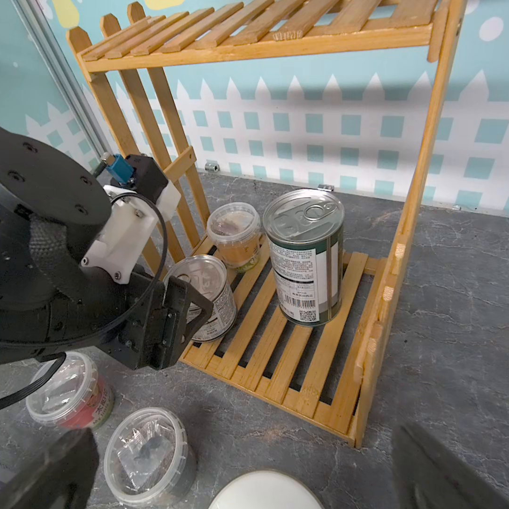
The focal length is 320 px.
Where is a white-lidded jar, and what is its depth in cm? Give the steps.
Position in the image: (150, 458)
Edges: (105, 475), (188, 443)
Apparent size = √((188 - 105)² + (475 - 443)²) = 89 px
True size ≈ 7.2 cm
Depth = focal length × true size / apparent size = 320 × 7.2 / 89 = 25.9 cm
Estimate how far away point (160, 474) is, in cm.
25.6
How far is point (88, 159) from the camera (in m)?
0.852
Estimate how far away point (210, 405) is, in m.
0.349
